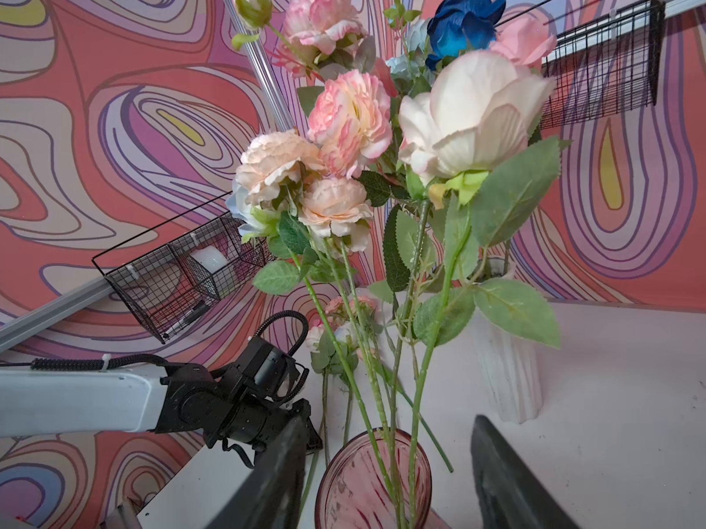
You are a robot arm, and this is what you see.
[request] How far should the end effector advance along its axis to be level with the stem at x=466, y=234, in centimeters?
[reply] approximately 10.9 centimetres
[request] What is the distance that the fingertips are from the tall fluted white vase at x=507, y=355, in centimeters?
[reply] approximately 35.7 centimetres
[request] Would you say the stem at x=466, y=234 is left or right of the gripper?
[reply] right
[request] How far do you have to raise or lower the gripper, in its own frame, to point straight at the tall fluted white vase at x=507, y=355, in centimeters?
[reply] down by 19.7 centimetres
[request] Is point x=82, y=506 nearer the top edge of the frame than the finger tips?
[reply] no
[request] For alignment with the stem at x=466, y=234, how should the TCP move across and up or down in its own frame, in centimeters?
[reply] right by 5.4 centimetres, up by 2.0 centimetres
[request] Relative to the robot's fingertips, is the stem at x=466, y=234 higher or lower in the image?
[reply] higher
